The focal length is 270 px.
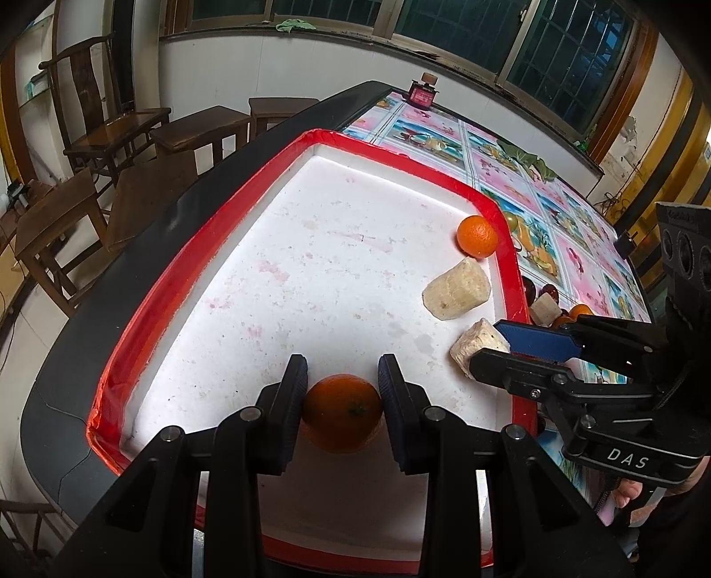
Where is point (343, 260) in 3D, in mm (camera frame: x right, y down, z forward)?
(1, -20, 180)

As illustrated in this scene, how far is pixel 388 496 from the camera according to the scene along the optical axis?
0.103 metres

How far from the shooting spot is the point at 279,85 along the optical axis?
1.141 m

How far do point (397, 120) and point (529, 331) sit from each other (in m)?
0.421

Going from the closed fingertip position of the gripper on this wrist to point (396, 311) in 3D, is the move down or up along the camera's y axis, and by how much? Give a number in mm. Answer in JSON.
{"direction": "up", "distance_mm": 22}

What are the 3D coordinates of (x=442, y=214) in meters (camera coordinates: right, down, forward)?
(0.097, -0.074, 0.245)

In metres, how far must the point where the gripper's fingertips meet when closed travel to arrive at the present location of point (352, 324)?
0.029

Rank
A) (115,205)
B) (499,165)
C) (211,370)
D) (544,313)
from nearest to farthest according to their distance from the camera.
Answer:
1. (211,370)
2. (544,313)
3. (499,165)
4. (115,205)

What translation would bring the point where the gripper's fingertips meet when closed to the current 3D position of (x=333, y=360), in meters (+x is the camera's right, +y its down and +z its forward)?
(-0.004, 0.001, 0.009)

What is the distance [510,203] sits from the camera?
1.046ft

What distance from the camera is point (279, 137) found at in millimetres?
273

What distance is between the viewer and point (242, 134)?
94.5 cm

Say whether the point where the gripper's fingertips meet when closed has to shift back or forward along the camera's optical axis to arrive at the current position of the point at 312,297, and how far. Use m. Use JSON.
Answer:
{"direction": "forward", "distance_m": 0.028}

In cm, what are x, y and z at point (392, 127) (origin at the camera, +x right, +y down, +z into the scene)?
(8.0, -25.8, 37.1)

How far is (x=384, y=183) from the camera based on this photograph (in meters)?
0.252

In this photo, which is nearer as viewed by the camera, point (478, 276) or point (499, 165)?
point (478, 276)

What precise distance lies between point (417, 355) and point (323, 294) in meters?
0.066

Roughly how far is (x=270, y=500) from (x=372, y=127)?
1.406 feet

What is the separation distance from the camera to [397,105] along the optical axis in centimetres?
47.5

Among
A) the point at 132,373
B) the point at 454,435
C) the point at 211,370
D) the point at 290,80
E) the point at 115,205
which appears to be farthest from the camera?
the point at 290,80

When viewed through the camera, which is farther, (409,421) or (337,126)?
(337,126)

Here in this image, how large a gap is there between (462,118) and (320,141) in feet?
1.770

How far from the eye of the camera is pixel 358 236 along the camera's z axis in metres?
0.197

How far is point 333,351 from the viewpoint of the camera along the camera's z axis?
0.468ft

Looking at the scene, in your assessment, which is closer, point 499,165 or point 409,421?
point 409,421

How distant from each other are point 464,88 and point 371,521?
1477 mm

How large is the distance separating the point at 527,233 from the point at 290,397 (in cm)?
34.2
